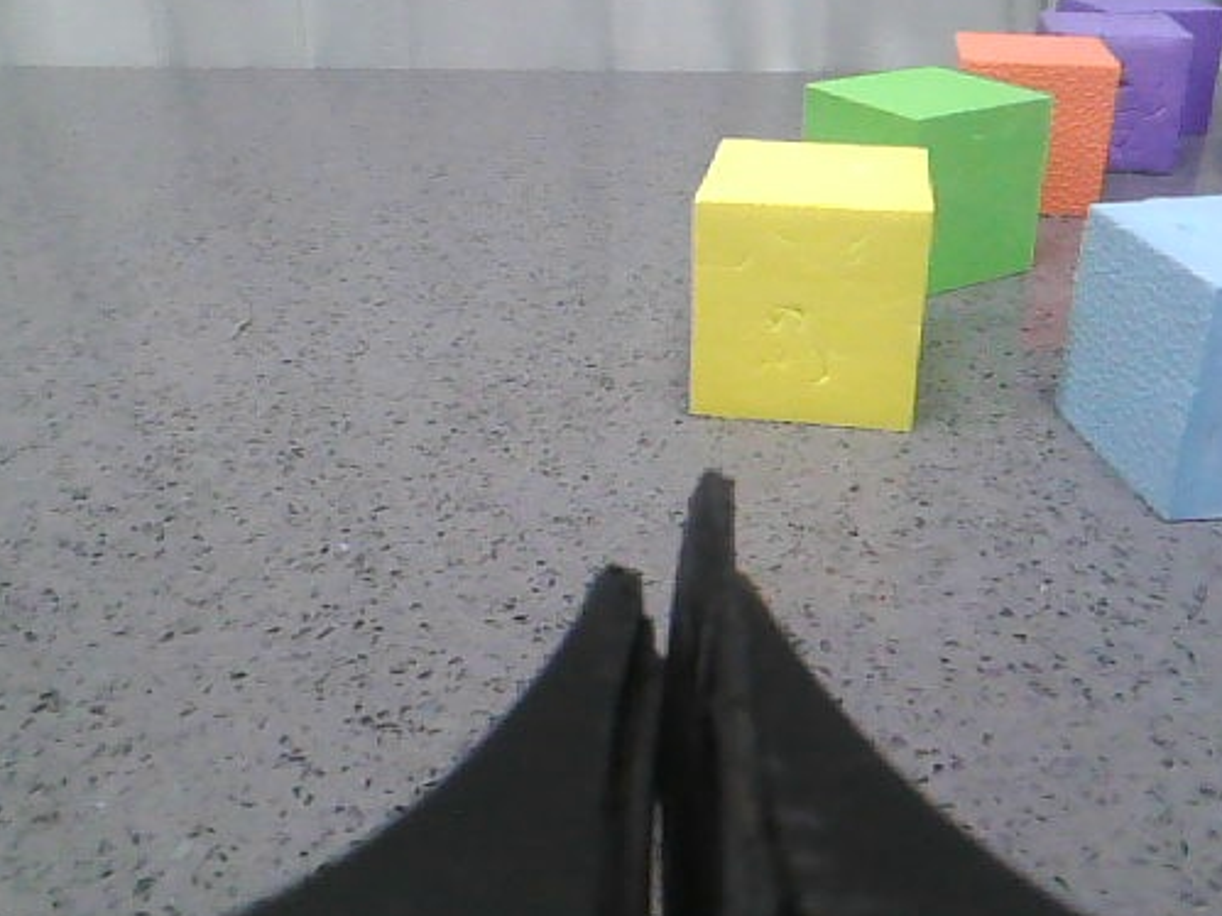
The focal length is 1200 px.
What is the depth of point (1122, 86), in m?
0.525
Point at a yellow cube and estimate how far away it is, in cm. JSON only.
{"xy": [811, 231], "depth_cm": 30.1}
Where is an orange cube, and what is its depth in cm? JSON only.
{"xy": [1071, 69], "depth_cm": 45.9}
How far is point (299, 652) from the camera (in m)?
0.239
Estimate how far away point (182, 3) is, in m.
0.722
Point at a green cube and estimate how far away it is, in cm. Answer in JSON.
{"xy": [980, 126], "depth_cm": 39.1}
